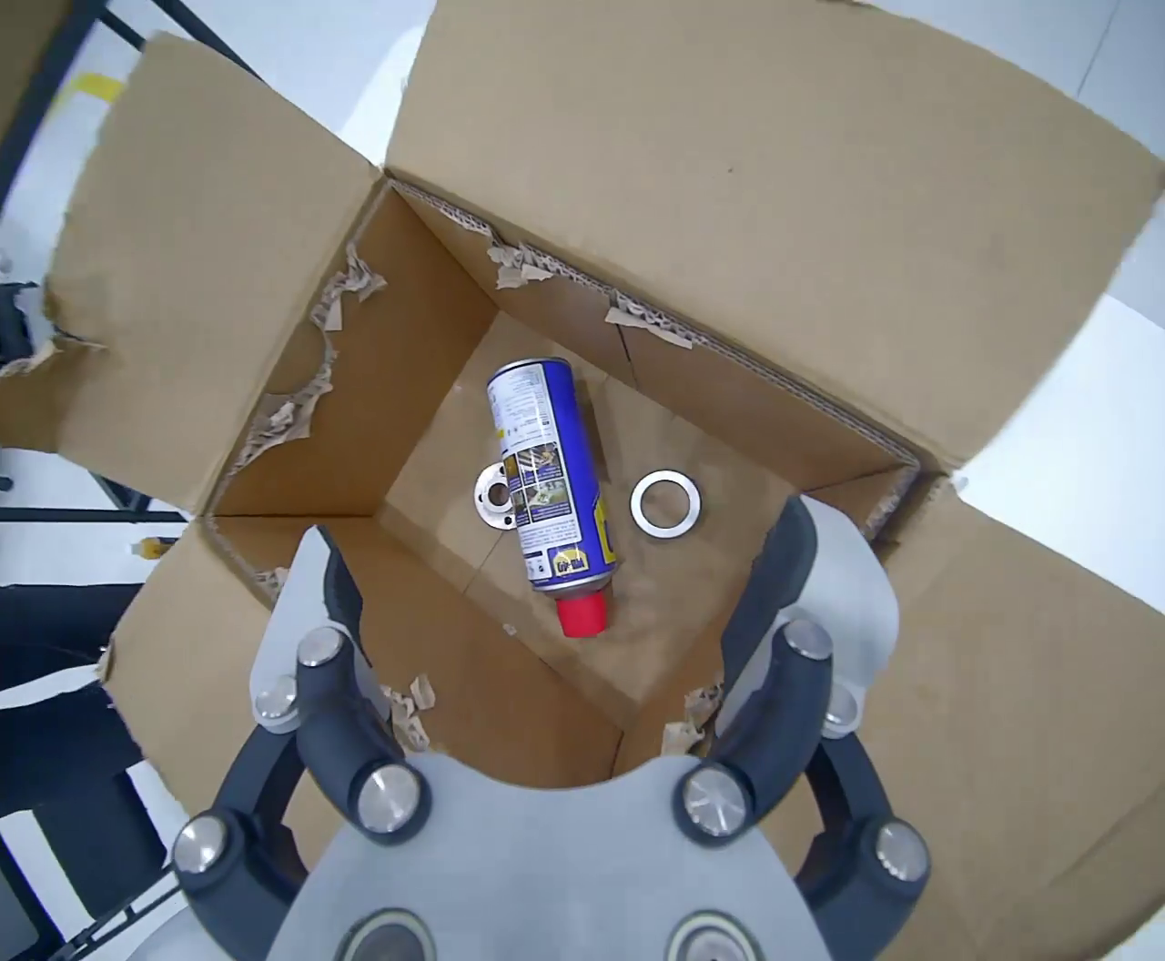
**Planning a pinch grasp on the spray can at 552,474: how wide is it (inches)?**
2.3

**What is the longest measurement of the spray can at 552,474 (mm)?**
195

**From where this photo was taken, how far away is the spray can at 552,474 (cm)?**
29.2

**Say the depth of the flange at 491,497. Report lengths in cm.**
37.1

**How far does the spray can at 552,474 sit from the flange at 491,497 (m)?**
0.097

